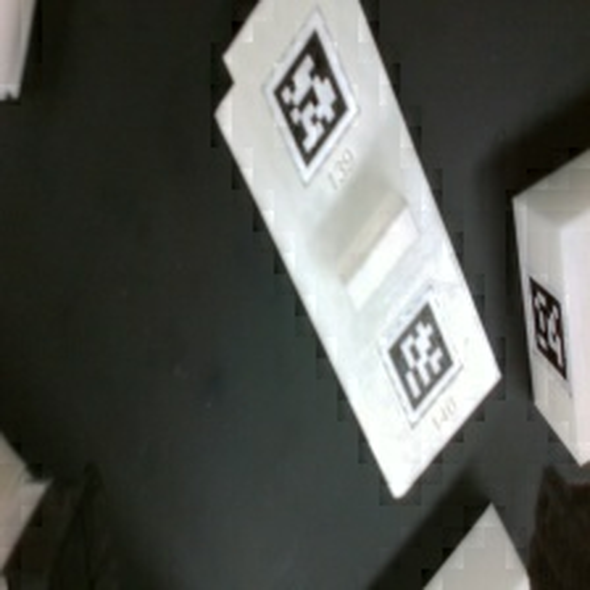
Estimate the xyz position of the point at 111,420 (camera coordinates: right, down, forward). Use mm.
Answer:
(-81, 32, 181)

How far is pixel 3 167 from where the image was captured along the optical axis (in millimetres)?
160

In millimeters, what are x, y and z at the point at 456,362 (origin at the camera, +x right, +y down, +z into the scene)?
(66, 17, 174)

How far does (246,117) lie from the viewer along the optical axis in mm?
151

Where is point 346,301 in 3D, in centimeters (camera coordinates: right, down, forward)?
(1.9, 0.3, 16.6)

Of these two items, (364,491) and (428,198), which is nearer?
(428,198)

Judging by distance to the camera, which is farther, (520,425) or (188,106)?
(520,425)

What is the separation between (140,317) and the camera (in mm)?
174

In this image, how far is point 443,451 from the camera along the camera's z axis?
19.6cm

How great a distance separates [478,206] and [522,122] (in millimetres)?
25

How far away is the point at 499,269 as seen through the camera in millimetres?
182

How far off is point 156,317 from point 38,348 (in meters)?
0.049

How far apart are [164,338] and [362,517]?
4.04 inches

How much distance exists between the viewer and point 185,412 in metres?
0.183

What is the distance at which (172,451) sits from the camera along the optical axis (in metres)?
0.185

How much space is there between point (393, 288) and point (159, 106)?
100 mm

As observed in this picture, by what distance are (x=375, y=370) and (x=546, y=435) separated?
92 mm

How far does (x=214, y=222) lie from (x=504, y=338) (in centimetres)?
13.1

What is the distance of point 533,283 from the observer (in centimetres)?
17.5

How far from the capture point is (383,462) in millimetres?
180
